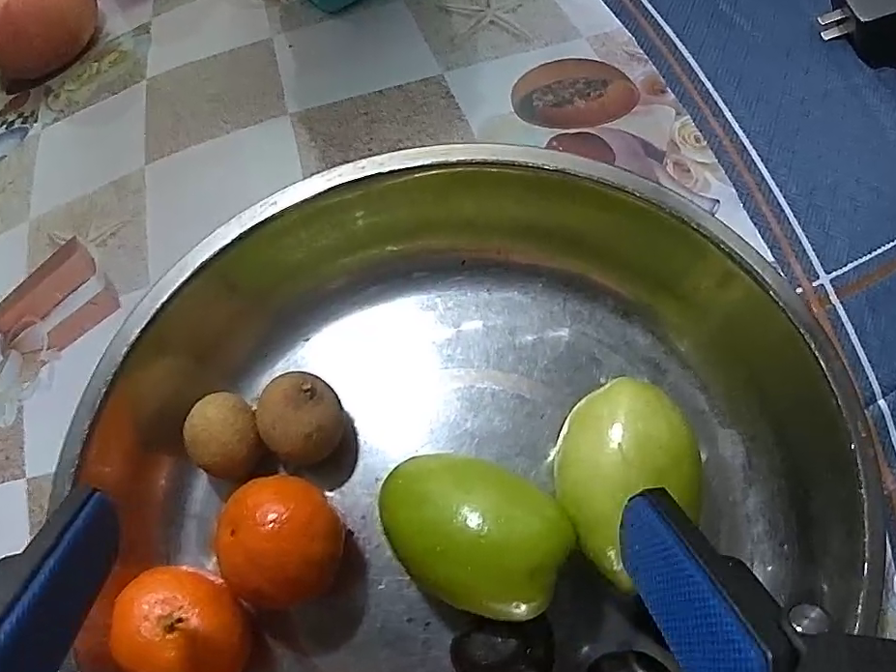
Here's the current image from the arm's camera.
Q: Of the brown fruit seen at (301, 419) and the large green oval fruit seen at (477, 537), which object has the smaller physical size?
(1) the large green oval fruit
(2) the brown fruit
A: 2
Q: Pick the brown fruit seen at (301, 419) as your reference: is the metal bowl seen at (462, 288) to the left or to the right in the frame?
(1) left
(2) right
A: 2
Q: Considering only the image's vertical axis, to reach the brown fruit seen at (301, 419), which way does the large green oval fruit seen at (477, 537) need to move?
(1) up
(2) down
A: 1
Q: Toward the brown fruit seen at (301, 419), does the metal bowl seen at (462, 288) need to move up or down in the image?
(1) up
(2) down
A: 2
